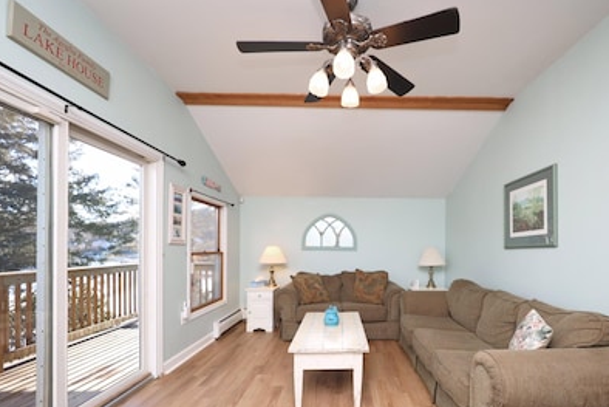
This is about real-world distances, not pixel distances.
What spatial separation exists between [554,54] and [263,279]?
442 centimetres

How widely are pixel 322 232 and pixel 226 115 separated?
7.36ft

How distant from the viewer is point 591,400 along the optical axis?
3.38 feet

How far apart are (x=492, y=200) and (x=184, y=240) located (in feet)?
10.8

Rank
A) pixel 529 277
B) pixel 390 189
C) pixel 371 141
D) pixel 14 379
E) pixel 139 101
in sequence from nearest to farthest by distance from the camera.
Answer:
pixel 14 379 < pixel 529 277 < pixel 139 101 < pixel 371 141 < pixel 390 189

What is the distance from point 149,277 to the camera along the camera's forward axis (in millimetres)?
2948

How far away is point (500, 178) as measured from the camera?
3.04 metres

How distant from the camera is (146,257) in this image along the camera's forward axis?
9.86 ft

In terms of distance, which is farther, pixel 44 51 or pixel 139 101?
pixel 139 101

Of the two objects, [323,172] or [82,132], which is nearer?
[82,132]

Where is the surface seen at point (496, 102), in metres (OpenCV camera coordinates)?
(1.99, -0.99, 3.07)

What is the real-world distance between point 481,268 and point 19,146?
393 centimetres

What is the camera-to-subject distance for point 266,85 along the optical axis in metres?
3.25

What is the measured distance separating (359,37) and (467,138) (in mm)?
2453

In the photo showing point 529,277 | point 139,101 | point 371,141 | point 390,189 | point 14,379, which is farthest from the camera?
point 390,189

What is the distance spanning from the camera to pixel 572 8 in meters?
1.88

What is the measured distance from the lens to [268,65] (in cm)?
291

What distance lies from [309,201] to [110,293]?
2.87 metres

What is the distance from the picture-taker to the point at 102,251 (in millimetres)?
2730

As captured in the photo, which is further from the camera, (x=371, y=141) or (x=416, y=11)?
(x=371, y=141)

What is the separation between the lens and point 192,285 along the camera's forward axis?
364 centimetres

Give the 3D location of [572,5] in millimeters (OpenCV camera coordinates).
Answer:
(1654, -1181, 1855)

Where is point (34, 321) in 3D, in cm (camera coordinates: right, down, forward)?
(-149, 71, 198)
